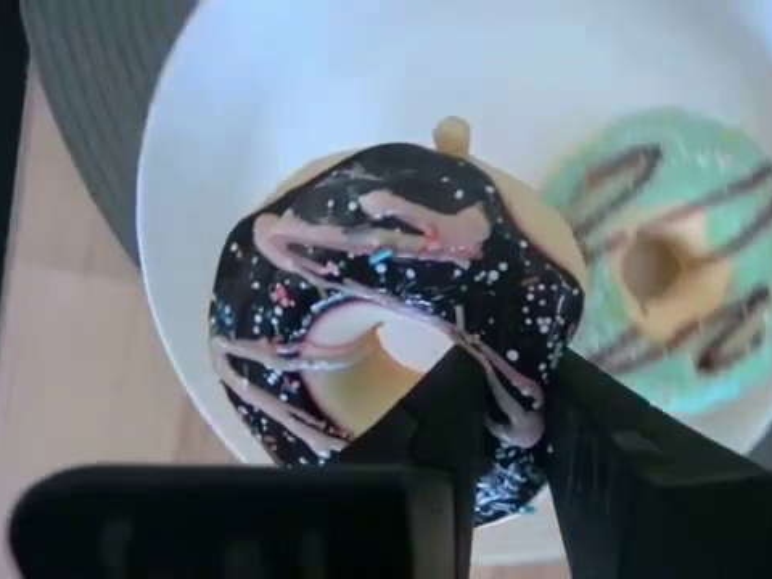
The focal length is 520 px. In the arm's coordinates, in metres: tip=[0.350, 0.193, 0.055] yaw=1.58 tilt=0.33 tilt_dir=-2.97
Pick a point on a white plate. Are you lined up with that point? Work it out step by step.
White plate: at (301, 79)
Where the gripper would land: (506, 378)
Error right in the picture ≈ -0.059 m
Error up in the picture ≈ 0.079 m
Picture right, in the arm's axes = (cos(yaw), sin(yaw)) = (cos(1.58), sin(1.58)) = (-0.009, 1.000)
Picture up, in the arm's axes = (-sin(yaw), cos(yaw)) = (-1.000, -0.009)
Move = error right × picture right + error up × picture up = -0.059 × (-0.009, 1.000) + 0.079 × (-1.000, -0.009) = (-0.078, -0.060) m
New position = tip + move = (0.350, 0.193) + (-0.078, -0.060) = (0.272, 0.133) m
Length of the move = √((-0.078)² + (-0.060)²) = 0.098 m
Lined up (within 0.02 m)? 0.098 ≥ 0.02, so no
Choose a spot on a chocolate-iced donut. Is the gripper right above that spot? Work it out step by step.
Chocolate-iced donut: at (386, 266)
Where the gripper would land: (506, 378)
Error right in the picture ≈ -0.022 m
Error up in the picture ≈ 0.022 m
Picture right, in the arm's axes = (cos(yaw), sin(yaw)) = (cos(1.58), sin(1.58)) = (-0.009, 1.000)
Picture up, in the arm's axes = (-sin(yaw), cos(yaw)) = (-1.000, -0.009)
Move = error right × picture right + error up × picture up = -0.022 × (-0.009, 1.000) + 0.022 × (-1.000, -0.009) = (-0.022, -0.022) m
New position = tip + move = (0.350, 0.193) + (-0.022, -0.022) = (0.328, 0.171) m
Length of the move = √((-0.022)² + (-0.022)²) = 0.031 m
Lined up (within 0.02 m)? 0.031 ≥ 0.02, so no
